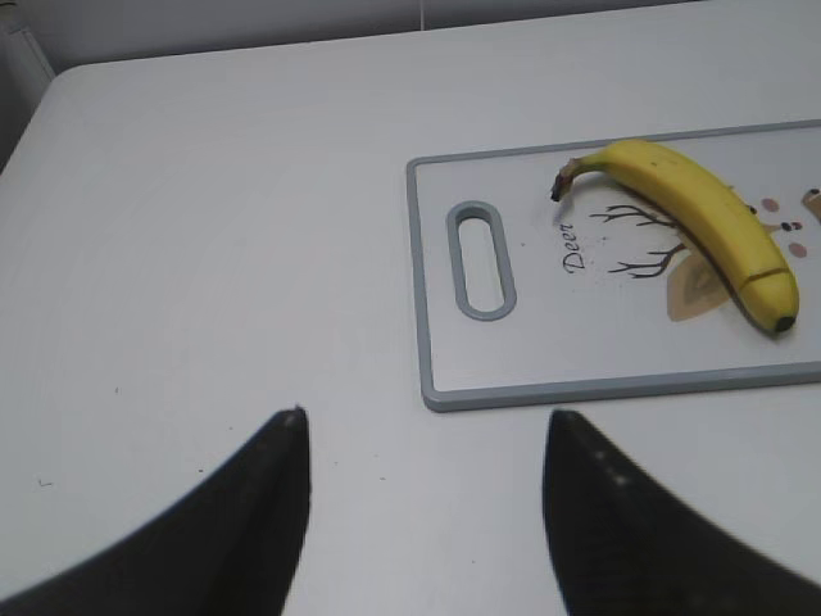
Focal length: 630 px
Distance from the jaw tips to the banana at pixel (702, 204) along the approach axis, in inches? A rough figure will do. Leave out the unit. 12
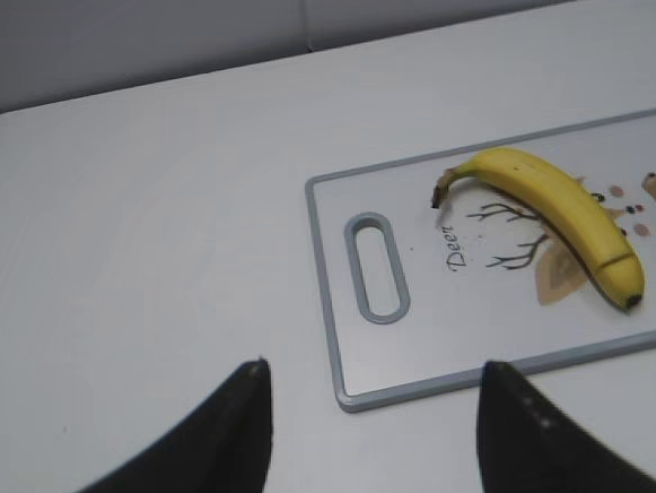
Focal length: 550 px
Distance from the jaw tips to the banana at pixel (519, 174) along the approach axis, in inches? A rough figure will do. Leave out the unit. 13
